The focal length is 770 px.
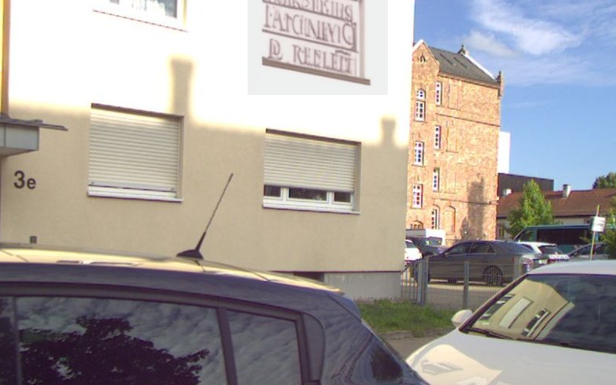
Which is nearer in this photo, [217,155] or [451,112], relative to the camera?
[217,155]

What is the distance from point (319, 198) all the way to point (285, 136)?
55.3 inches

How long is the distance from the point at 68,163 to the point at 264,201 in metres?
3.84

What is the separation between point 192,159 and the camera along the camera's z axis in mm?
12886

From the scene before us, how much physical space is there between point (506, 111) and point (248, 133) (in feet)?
232

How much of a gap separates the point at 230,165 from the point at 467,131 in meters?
65.3

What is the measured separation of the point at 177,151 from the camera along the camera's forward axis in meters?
12.9

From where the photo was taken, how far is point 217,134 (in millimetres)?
13273

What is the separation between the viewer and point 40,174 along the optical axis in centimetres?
1109

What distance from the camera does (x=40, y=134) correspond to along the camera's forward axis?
1110cm

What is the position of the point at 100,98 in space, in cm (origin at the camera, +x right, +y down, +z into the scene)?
(-321, -141, 1176)

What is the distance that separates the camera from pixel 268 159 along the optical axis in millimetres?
14193

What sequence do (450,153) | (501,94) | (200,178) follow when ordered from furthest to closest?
(501,94) > (450,153) > (200,178)

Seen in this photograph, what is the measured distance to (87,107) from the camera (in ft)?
38.1

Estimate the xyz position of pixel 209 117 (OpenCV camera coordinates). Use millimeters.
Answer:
(-1708, -1221, 13190)

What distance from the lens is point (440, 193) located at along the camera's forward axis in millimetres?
73988

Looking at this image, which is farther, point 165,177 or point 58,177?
point 165,177

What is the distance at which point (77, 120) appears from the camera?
1150 cm

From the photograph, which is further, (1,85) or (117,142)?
(117,142)

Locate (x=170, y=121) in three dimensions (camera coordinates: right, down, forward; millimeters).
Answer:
(-2313, -1139, 12790)

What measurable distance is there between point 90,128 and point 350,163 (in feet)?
19.0

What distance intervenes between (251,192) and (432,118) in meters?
60.3

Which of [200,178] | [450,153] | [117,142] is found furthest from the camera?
[450,153]
